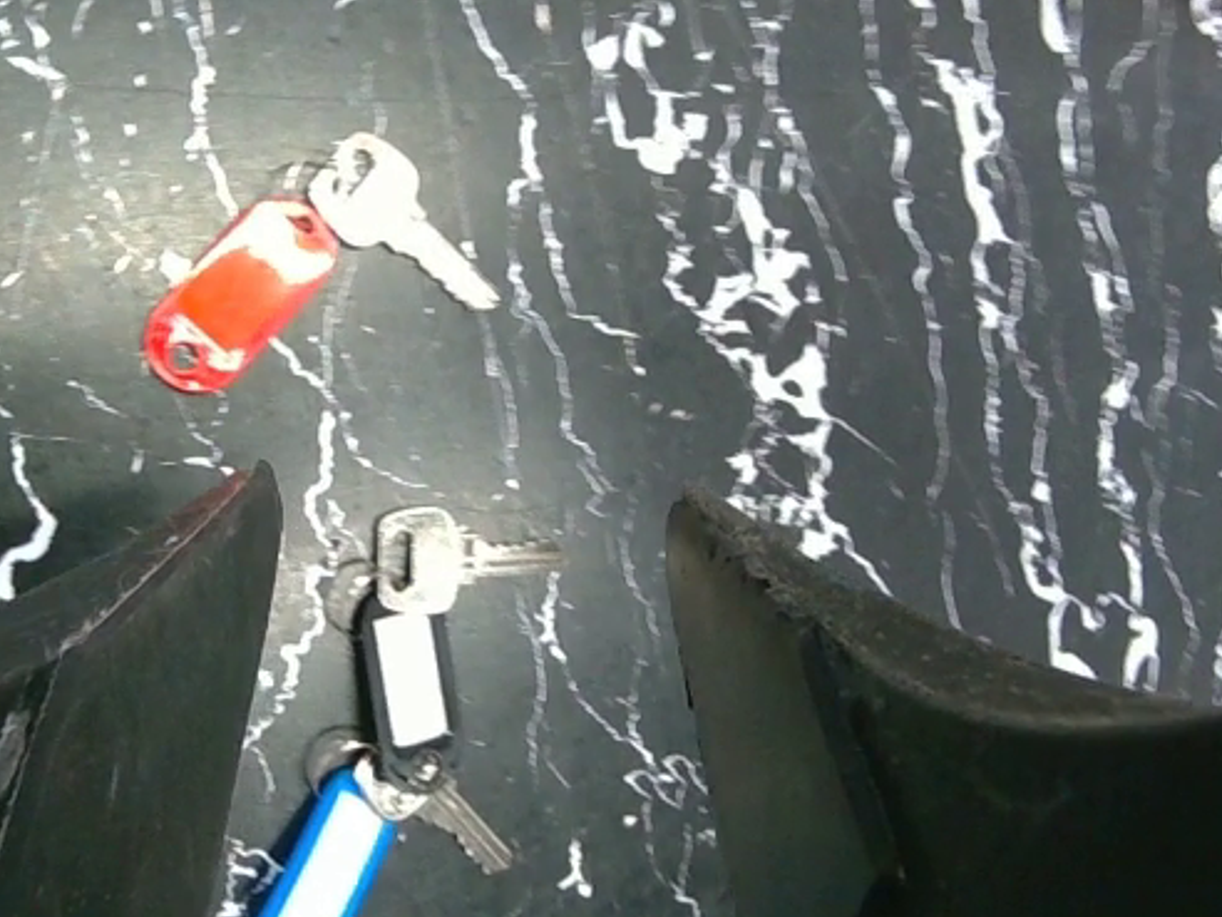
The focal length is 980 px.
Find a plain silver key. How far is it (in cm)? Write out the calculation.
Location: (366, 192)
Edges: (333, 158), (484, 309)
Size in the image = sqrt((484 - 333)**2 + (309 - 158)**2) = 214 px
True size ~ 5.1 cm
Depth = focal length * true size / size in the image = 980 * 5.1 / 214 = 23.4 cm
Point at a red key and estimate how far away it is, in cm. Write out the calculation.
Location: (274, 257)
Edges: (161, 378), (313, 214)
Size in the image = sqrt((313 - 161)**2 + (378 - 214)**2) = 224 px
True size ~ 4.8 cm
Depth = focal length * true size / size in the image = 980 * 4.8 / 224 = 21.0 cm
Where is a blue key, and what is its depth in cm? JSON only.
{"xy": [306, 915], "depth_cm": 21.4}
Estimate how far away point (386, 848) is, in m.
0.228
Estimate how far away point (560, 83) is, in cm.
24.8
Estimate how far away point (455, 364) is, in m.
0.237
